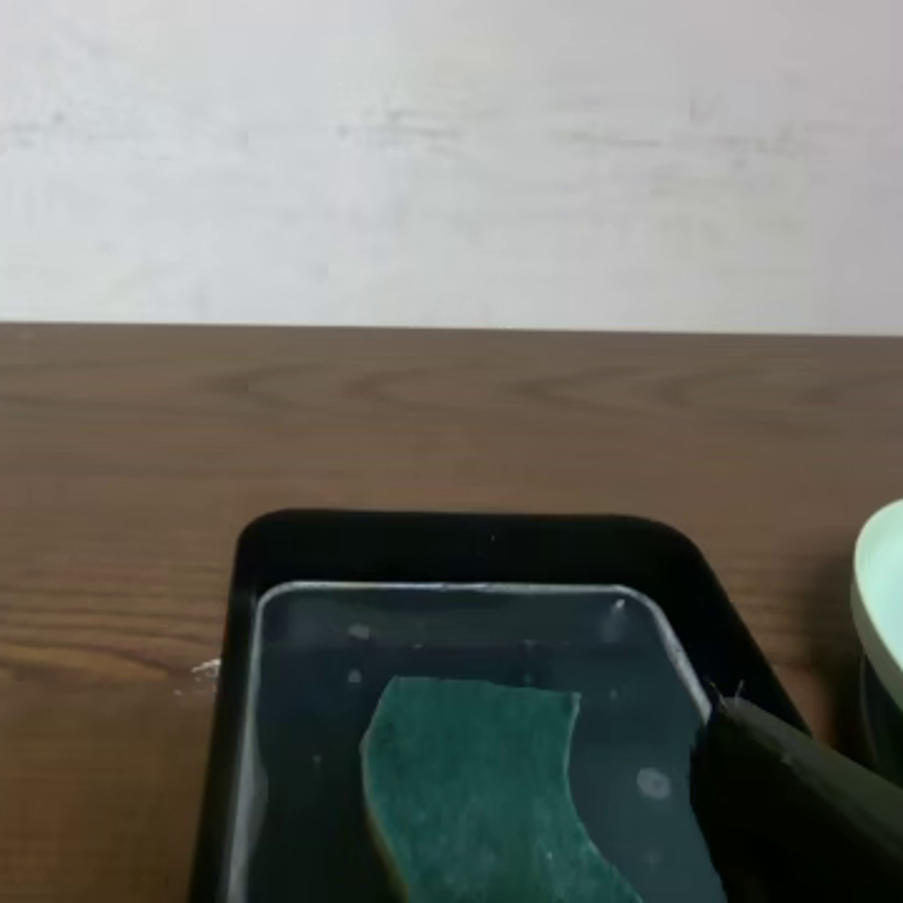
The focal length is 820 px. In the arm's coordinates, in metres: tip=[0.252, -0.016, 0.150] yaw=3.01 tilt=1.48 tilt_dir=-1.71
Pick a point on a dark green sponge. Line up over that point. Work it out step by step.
Dark green sponge: at (482, 839)
Where the gripper would land: below the image
Offset right in the image: about 0.048 m
Offset up in the image: about 0.075 m
Image right, in the arm's axes = (cos(yaw), sin(yaw)) = (cos(3.01), sin(3.01)) = (-0.991, 0.131)
Image up, in the arm's axes = (-sin(yaw), cos(yaw)) = (-0.131, -0.991)
Move = offset right * image right + offset up * image up = 0.048 * (-0.991, 0.131) + 0.075 * (-0.131, -0.991) = (-0.057, -0.068) m
Target = tip + move = (0.252, -0.016) + (-0.057, -0.068) = (0.195, -0.084) m
Length of the move = sqrt((-0.057)^2 + (-0.068)^2) = 0.089 m
Lined up to begin with (within 0.02 m)? 0.089 >= 0.02, so no
